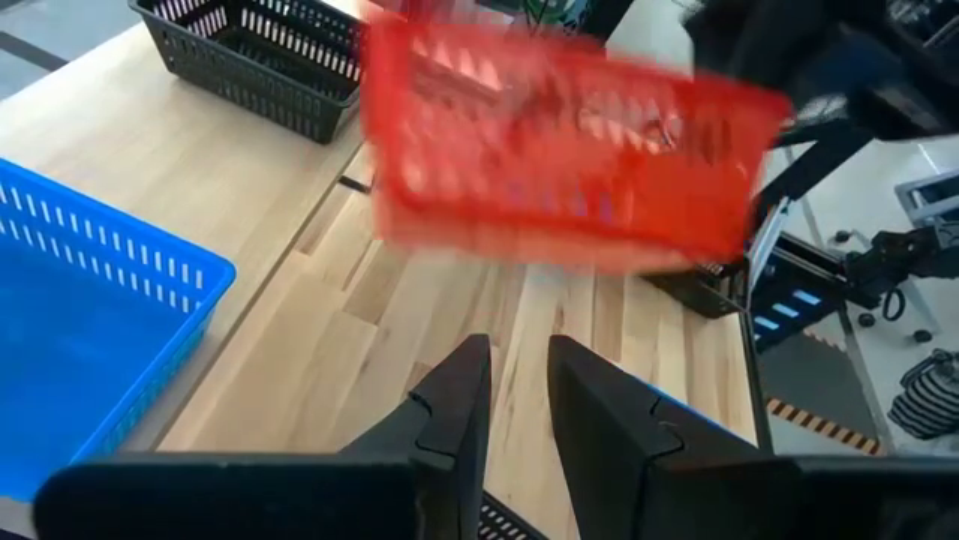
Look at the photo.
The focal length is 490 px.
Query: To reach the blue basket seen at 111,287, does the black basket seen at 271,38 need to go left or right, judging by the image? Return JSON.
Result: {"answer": "left"}
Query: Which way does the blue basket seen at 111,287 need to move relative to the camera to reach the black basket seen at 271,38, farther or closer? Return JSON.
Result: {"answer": "farther"}
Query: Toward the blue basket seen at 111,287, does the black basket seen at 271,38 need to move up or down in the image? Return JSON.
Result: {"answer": "down"}
